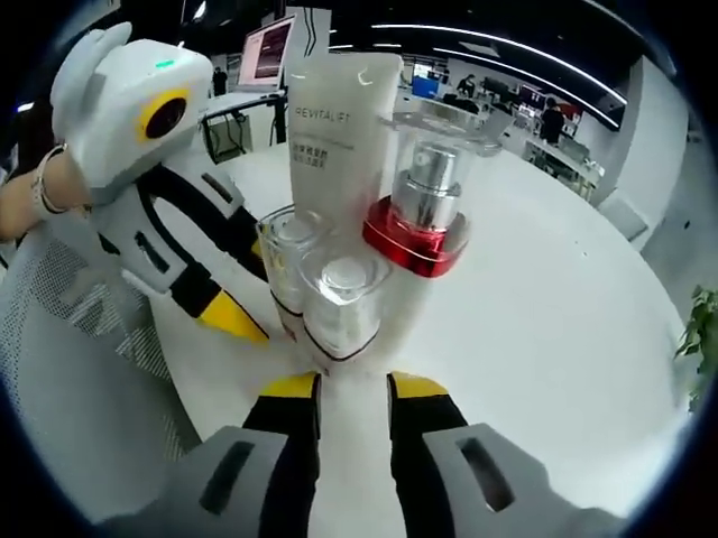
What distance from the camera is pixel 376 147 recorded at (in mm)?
78

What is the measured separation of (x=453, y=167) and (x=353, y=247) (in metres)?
0.05

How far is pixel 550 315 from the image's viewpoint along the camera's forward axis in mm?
212

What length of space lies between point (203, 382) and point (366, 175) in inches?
7.52

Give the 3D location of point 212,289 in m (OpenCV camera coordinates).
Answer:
(-0.078, 0.011, 0.112)

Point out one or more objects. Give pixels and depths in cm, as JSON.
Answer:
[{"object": "pump bottle", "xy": [421, 219], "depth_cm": 7.6}]

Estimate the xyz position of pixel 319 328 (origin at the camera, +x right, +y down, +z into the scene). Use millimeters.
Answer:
(-15, 24, 92)

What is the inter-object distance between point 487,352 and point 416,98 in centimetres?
267.8

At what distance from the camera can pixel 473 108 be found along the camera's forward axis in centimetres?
176.5

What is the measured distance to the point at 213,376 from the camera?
153 millimetres

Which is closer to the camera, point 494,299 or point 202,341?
point 202,341

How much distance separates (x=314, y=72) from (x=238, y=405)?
0.21 meters

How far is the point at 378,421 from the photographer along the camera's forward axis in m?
0.14

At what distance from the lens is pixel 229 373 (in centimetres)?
15.8

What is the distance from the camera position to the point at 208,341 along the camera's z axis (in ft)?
0.57

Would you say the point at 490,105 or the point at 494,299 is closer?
the point at 494,299

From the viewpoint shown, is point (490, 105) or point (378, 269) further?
point (490, 105)

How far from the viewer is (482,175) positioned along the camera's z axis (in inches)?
18.77
